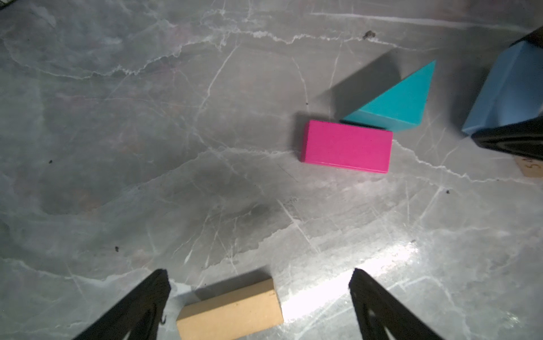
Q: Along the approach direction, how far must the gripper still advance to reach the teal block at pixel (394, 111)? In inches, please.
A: The teal block at pixel (394, 111) is 2.4 in ahead.
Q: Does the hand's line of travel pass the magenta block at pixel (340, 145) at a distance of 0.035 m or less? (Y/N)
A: N
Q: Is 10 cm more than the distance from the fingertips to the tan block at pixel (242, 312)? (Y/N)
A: Y
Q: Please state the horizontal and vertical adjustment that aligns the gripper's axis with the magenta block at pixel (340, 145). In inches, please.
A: In the gripper's own frame, pointing the fingers straight at the magenta block at pixel (340, 145) calls for a shift of 2.1 in right and 1.6 in up.
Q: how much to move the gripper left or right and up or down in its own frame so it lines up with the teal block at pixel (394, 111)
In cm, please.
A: To line the gripper up with the teal block at pixel (394, 111) in its own frame, it should move 8.3 cm right and 6.5 cm up.
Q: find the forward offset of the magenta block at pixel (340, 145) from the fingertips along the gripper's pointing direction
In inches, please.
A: 2.6 in forward.
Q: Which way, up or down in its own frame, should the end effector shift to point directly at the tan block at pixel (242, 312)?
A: In the tool frame, the vertical direction toward the tan block at pixel (242, 312) is down.
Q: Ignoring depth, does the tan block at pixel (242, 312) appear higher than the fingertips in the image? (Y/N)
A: N.
